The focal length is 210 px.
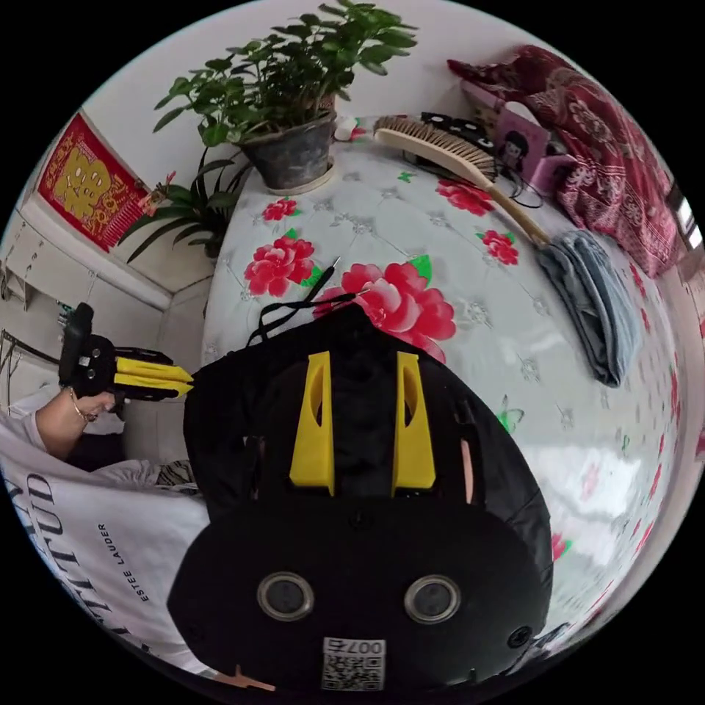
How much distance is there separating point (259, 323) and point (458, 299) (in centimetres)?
30.8

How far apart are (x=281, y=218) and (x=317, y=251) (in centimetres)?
14.5

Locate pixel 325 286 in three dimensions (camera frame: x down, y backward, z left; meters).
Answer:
(-0.117, -0.308, 0.044)

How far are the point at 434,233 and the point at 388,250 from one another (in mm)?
95

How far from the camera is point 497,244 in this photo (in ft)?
0.957

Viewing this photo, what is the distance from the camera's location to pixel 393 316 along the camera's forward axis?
0.284 metres

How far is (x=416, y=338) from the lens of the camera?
0.272 meters

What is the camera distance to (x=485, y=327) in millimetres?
265

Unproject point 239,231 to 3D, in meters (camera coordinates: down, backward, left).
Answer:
(-0.287, -0.366, 0.254)

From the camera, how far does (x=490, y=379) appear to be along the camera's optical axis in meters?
0.250

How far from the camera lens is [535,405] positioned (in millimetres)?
232

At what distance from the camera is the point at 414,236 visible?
0.311 metres

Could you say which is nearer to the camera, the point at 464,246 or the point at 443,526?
the point at 443,526

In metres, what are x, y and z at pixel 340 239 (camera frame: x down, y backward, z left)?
(-0.215, -0.328, 0.024)

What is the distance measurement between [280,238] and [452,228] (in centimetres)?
32.6

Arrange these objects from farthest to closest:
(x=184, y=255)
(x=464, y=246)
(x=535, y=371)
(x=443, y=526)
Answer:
1. (x=184, y=255)
2. (x=464, y=246)
3. (x=535, y=371)
4. (x=443, y=526)

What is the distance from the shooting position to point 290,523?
0.142ft

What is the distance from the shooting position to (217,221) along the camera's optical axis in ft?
2.052

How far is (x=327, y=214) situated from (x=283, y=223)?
0.094 meters

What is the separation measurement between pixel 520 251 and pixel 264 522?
48.9 centimetres

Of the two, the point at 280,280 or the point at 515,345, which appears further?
the point at 280,280

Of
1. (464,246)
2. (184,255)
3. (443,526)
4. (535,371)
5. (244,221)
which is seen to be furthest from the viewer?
(184,255)
